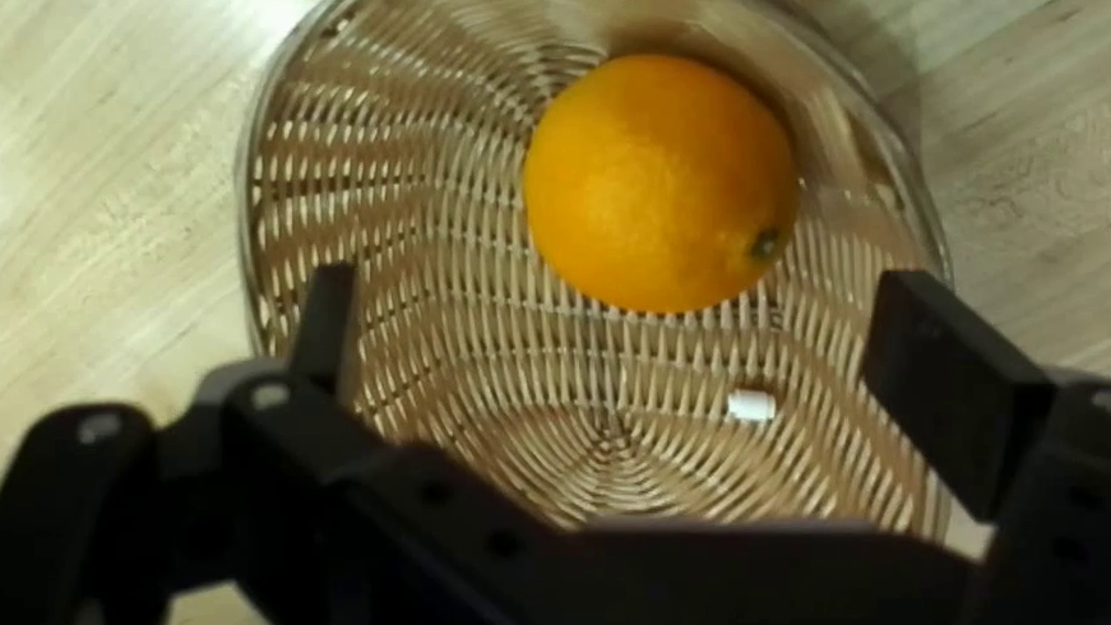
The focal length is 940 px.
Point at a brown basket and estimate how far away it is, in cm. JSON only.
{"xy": [559, 387], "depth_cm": 27.6}
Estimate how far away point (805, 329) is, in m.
0.243
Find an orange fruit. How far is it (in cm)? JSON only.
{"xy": [661, 179], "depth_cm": 18.6}
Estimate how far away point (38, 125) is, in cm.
30.7
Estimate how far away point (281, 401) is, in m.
0.112
